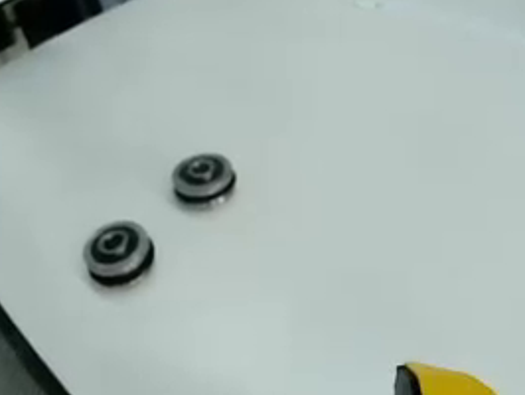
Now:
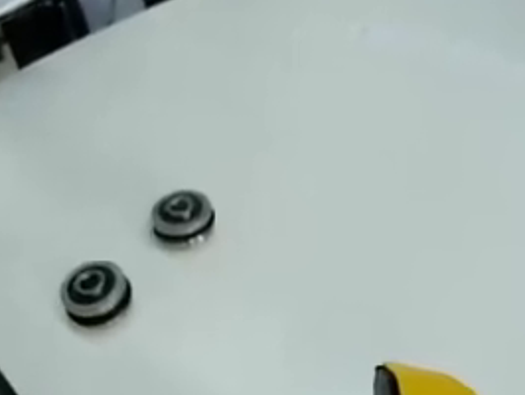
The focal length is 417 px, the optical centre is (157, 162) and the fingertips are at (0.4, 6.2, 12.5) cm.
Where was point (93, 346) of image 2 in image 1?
[117, 307]
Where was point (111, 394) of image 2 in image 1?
[136, 354]
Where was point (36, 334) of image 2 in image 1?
[58, 295]
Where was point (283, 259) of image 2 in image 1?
[304, 220]
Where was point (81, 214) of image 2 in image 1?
[99, 186]
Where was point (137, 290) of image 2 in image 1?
[160, 250]
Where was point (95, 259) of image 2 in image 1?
[118, 220]
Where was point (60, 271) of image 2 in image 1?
[82, 232]
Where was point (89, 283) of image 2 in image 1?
[113, 243]
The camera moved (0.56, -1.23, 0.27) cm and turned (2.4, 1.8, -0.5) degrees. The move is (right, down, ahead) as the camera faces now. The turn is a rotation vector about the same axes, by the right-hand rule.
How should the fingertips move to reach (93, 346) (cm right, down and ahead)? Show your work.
In image 1: (117, 307)
Lens distortion: too large to triangulate
Depth ≈ 22.7 cm
Right of the camera ≈ -3.8 cm
Down from the camera ≈ 10.8 cm
From the fingertips = (right, down, depth) - fingertips = (-3.8, 10.8, 22.7) - (0.4, 6.2, 12.5) = (-4.2, 4.6, 10.2) cm
Would the fingertips close on that exact spot? no
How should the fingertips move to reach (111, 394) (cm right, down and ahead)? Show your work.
In image 1: (136, 354)
Lens distortion: too large to triangulate
Depth ≈ 20.0 cm
Right of the camera ≈ -2.5 cm
Down from the camera ≈ 12.5 cm
From the fingertips = (right, down, depth) - fingertips = (-2.5, 12.5, 20.0) - (0.4, 6.2, 12.5) = (-2.9, 6.3, 7.5) cm
Would the fingertips close on that exact spot? no
